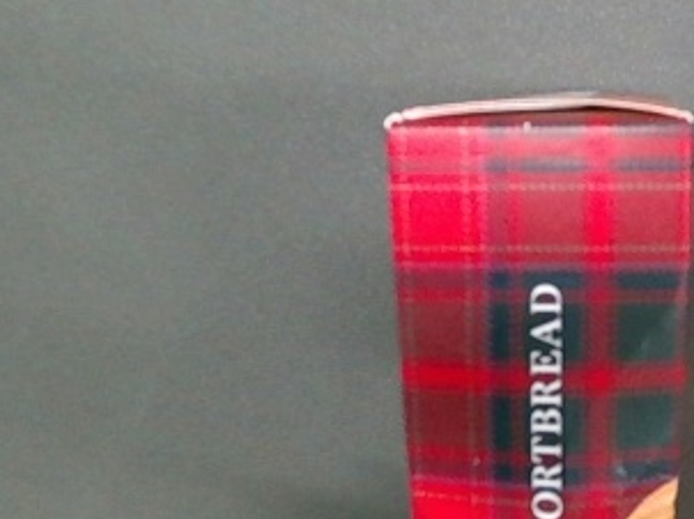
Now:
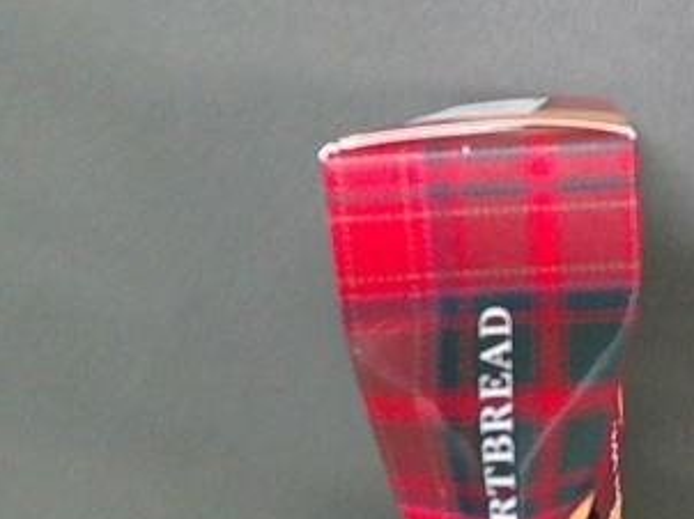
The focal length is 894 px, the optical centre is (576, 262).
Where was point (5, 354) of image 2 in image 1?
[6, 386]
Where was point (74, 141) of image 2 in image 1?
[77, 163]
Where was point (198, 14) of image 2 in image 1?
[207, 30]
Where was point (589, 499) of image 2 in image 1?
moved
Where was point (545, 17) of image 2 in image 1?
[570, 29]
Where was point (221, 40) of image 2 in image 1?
[231, 56]
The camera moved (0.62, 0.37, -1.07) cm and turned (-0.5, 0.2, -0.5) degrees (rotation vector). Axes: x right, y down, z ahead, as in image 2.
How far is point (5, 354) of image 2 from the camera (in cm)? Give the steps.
Match in image 1: (6, 386)
Lens distortion: small
With the camera's turn undone = (6, 386) rotated by (0.5, -0.2, 0.5) degrees = (1, 373)
Disparity in y = 373 - 354 = 19 px
Pixels from centre = 373 - 262 = 111 px
Depth = (focal length * move down - pixels from centre * move ahead) / disparity = (894 * 0.37 - 111 * (-1.07)) / 19 = (330.78 - (-118.77)) / 19 = 449.55 / 19 = 23.7 cm
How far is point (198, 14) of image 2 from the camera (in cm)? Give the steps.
Match in image 1: (207, 30)
Lens distortion: small
With the camera's turn undone = (207, 30) rotated by (0.5, -0.2, 0.5) degrees = (205, 18)
Disparity in x = 205 - 198 = 7 px, too small to triangulate
Depth by eye: about 22.4 cm
